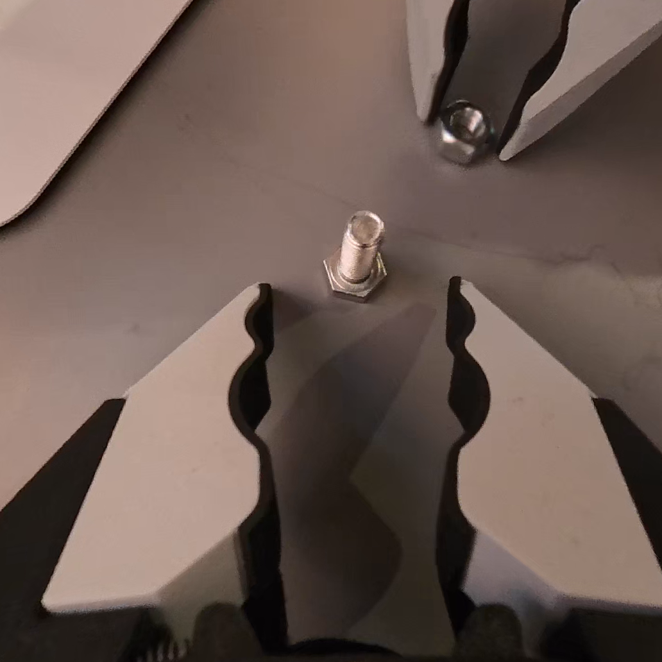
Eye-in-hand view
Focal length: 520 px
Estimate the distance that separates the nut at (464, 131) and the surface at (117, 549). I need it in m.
0.149 m
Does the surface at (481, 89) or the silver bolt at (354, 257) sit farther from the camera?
The surface at (481, 89)
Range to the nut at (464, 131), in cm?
16.2 cm
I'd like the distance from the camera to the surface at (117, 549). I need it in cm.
6.8 cm
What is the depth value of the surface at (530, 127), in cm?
14.5 cm
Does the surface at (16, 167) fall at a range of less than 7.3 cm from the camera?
Nope
